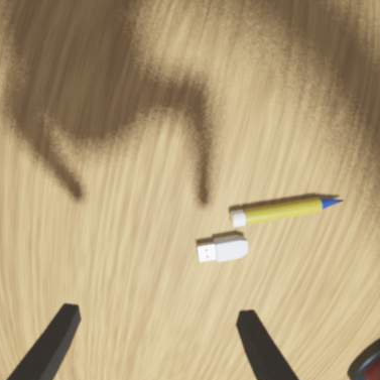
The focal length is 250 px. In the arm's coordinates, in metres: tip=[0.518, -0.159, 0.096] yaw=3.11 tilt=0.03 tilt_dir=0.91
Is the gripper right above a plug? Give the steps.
Plug: pixel (223, 248)
Spot straight below the gripper: (163, 240)
Offset right in the picture ≈ 0.041 m
Offset up in the picture ≈ 0.000 m
Picture right, in the arm's axes = (cos(yaw), sin(yaw)) = (cos(3.11), sin(3.11)) = (-1.000, 0.032)
Picture up, in the arm's axes = (-sin(yaw), cos(yaw)) = (-0.032, -1.000)
Move = offset right × picture right + offset up × picture up = 0.041 × (-1.000, 0.032) + 0.000 × (-0.032, -1.000) = (-0.041, 0.001) m
Target = tip + move = (0.518, -0.159) + (-0.041, 0.001) = (0.477, -0.158) m
Distance to move = √((-0.041)² + 0.001²) = 0.041 m
Lined up (within 0.02 m)? 0.041 ≥ 0.02, so no
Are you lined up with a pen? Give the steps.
Pen: pixel (280, 211)
Spot straight below the gripper: (163, 240)
Offset right in the picture ≈ 0.077 m
Offset up in the picture ≈ 0.028 m
Picture right, in the arm's axes = (cos(yaw), sin(yaw)) = (cos(3.11), sin(3.11)) = (-1.000, 0.032)
Picture up, in the arm's axes = (-sin(yaw), cos(yaw)) = (-0.032, -1.000)
Move = offset right × picture right + offset up × picture up = 0.077 × (-1.000, 0.032) + 0.028 × (-0.032, -1.000) = (-0.078, -0.026) m
Target = tip + move = (0.518, -0.159) + (-0.078, -0.026) = (0.440, -0.185) m
Distance to move = √((-0.078)² + (-0.026)²) = 0.082 m
Lined up (within 0.02 m)? 0.082 ≥ 0.02, so no
